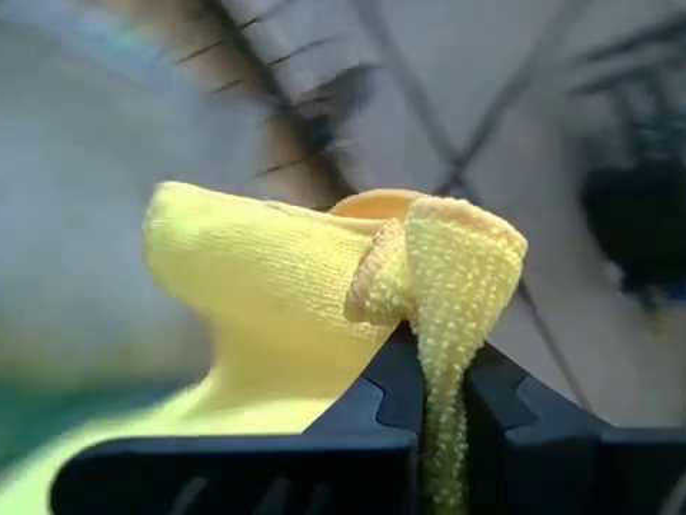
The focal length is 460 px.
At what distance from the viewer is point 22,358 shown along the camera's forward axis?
9.38 inches

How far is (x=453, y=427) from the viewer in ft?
0.254

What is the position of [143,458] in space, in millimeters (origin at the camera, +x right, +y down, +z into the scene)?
(-15, 15, 37)

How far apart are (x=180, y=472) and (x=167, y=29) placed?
1.123 ft

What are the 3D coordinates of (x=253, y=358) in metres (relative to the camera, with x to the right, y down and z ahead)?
(-0.028, 0.032, 0.152)

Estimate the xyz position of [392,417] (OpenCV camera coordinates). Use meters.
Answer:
(0.007, 0.021, 0.062)

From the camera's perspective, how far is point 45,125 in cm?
24.2

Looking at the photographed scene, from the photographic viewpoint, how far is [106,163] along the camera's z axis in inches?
10.18

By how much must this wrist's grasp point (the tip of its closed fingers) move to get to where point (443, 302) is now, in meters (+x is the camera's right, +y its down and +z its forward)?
(-0.002, -0.010, -0.021)

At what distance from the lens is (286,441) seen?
36 millimetres

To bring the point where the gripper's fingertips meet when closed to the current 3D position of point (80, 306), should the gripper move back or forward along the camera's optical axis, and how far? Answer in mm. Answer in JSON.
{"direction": "forward", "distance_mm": 144}

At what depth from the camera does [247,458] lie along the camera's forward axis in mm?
36

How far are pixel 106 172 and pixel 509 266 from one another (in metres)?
0.236

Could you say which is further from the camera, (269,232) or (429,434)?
(269,232)

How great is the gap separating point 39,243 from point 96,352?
0.205 feet

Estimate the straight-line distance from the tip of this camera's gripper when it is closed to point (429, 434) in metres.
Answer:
0.034

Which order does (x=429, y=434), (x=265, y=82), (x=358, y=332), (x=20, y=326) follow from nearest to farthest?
(x=429, y=434) → (x=358, y=332) → (x=20, y=326) → (x=265, y=82)

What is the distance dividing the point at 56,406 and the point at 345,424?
0.797ft

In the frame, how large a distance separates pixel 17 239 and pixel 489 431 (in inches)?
9.67

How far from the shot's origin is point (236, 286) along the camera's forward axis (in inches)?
5.60

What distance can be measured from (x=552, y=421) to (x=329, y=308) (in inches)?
3.05

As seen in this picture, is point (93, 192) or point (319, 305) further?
point (93, 192)

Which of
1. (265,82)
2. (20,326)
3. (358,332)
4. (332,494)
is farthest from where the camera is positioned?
(265,82)

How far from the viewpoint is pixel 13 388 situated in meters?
0.237

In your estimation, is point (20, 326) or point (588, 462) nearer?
point (588, 462)

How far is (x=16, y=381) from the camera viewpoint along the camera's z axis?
0.237m
